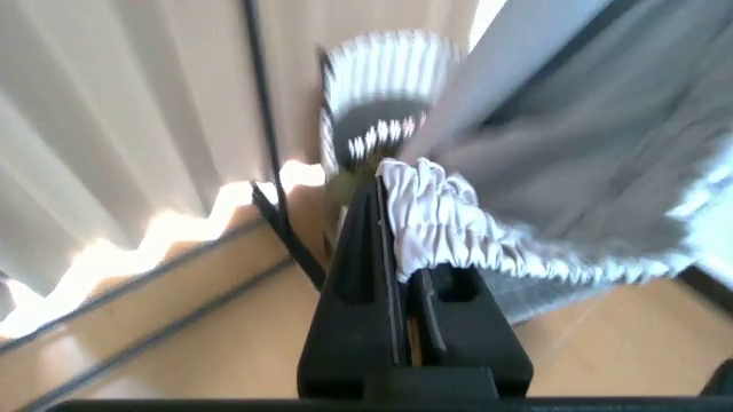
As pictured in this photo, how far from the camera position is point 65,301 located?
0.87 meters

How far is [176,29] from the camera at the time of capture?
692 millimetres

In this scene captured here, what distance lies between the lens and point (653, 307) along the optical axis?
95.4 centimetres

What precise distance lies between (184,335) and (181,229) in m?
0.29

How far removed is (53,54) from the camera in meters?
0.61

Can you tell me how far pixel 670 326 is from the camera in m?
0.93

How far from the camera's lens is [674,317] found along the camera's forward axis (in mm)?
941

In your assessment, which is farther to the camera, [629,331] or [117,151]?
[629,331]

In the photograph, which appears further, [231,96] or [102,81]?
[231,96]

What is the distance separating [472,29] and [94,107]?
3.517ft

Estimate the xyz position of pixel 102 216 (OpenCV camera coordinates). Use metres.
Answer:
(-0.583, 0.023, 0.830)

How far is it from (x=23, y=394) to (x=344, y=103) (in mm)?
896

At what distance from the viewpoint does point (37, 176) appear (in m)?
0.70

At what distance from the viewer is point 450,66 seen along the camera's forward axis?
87.5 cm

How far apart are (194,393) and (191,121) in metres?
0.58

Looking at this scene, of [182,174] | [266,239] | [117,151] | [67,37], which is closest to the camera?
[67,37]

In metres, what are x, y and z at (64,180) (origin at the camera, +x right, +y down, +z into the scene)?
(-0.586, -0.052, 0.728)

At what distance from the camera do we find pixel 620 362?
863 millimetres

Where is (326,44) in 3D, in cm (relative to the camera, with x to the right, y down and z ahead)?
(-8.7, -38.9, 89.2)

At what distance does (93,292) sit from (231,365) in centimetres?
39.4

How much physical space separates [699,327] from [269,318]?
3.495ft

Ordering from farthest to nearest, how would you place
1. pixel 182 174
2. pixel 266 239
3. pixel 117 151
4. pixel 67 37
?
pixel 266 239
pixel 182 174
pixel 117 151
pixel 67 37
